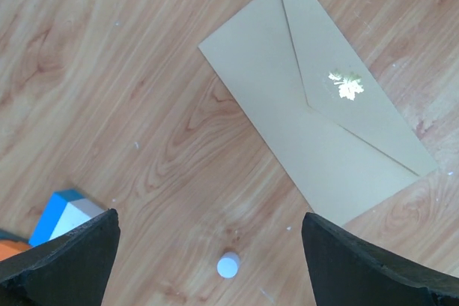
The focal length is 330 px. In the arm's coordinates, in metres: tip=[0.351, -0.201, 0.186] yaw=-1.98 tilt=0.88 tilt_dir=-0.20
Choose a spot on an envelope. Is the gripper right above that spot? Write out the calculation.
Envelope: pixel (347, 148)
Where the gripper would land: (252, 192)
Error right in the picture ≈ 0.085 m
Error up in the picture ≈ 0.043 m
Picture right, in the arm's axes = (cos(yaw), sin(yaw)) = (cos(-1.98), sin(-1.98)) = (-0.398, -0.917)
Picture up, in the arm's axes = (-sin(yaw), cos(yaw)) = (0.917, -0.398)
Move = error right × picture right + error up × picture up = 0.085 × (-0.398, -0.917) + 0.043 × (0.917, -0.398) = (0.006, -0.095) m
Goal = tip + move = (0.351, -0.201) + (0.006, -0.095) = (0.357, -0.296) m
Distance to move = √(0.006² + (-0.095)²) = 0.095 m
Lined up (within 0.02 m)? 0.095 ≥ 0.02, so no
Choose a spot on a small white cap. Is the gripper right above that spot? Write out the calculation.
Small white cap: pixel (230, 260)
Where the gripper would land: (252, 192)
Error right in the picture ≈ -0.018 m
Error up in the picture ≈ -0.064 m
Picture right, in the arm's axes = (cos(yaw), sin(yaw)) = (cos(-1.98), sin(-1.98)) = (-0.398, -0.917)
Picture up, in the arm's axes = (-sin(yaw), cos(yaw)) = (0.917, -0.398)
Move = error right × picture right + error up × picture up = -0.018 × (-0.398, -0.917) + (-0.064) × (0.917, -0.398) = (-0.052, 0.042) m
Goal = tip + move = (0.351, -0.201) + (-0.052, 0.042) = (0.299, -0.159) m
Distance to move = √((-0.052)² + 0.042²) = 0.067 m
Lined up (within 0.02 m)? 0.067 ≥ 0.02, so no
